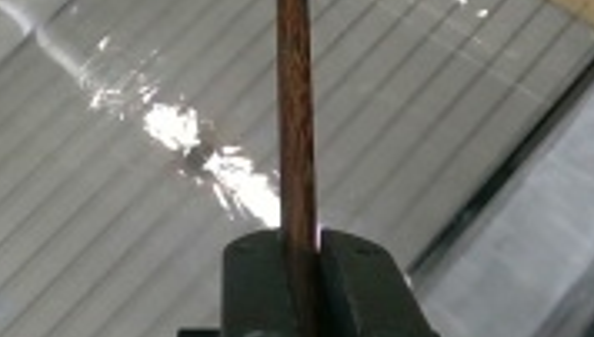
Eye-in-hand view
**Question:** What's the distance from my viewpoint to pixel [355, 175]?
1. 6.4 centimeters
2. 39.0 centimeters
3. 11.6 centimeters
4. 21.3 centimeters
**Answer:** 4. 21.3 centimeters

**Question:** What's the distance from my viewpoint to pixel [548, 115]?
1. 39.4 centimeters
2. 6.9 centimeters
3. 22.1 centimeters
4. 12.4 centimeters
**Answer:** 3. 22.1 centimeters

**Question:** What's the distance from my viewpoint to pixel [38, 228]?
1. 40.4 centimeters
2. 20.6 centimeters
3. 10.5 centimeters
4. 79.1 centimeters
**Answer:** 2. 20.6 centimeters

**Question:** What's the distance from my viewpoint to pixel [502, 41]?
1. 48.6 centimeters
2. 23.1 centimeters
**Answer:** 2. 23.1 centimeters

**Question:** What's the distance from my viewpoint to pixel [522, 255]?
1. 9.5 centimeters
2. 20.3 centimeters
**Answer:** 2. 20.3 centimeters

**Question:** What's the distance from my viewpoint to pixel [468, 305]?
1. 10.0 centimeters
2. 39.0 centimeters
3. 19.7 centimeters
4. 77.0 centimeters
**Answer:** 3. 19.7 centimeters

